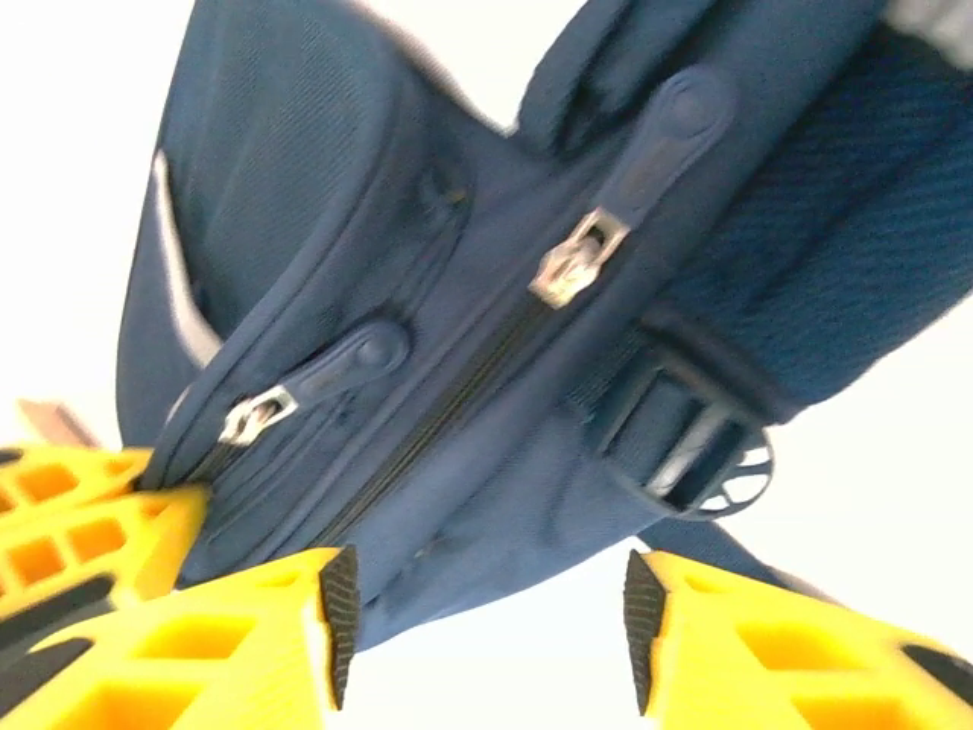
In top-left-origin pixel coordinates, is the y of the black buckle near <707, 447> minus the y of the silver zip slider near <572, 265> negative or positive?

positive

To slip past the black buckle near <707, 447> without contact, should the gripper travel along the left or right part of the frame?

left

